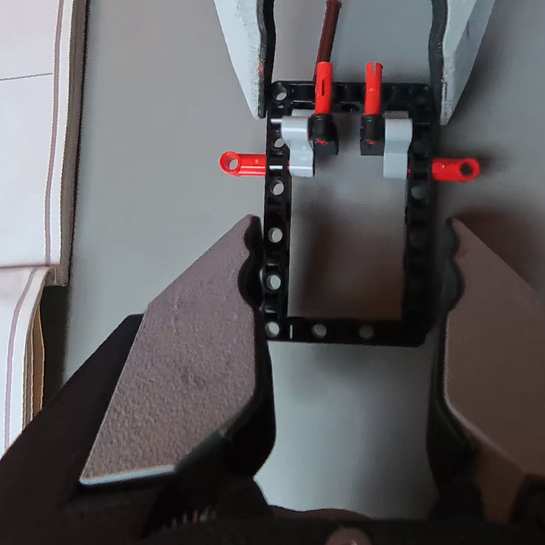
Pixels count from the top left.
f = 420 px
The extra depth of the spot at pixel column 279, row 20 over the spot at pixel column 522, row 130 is 3.9 centimetres.
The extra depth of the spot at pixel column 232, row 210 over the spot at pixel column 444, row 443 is 10.4 centimetres.
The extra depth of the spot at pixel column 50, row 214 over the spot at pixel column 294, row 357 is 3.7 centimetres.
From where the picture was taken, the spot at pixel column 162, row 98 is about 19.1 centimetres away.
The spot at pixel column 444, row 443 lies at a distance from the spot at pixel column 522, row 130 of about 12.3 centimetres.
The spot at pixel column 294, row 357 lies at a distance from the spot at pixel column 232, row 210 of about 6.2 centimetres.
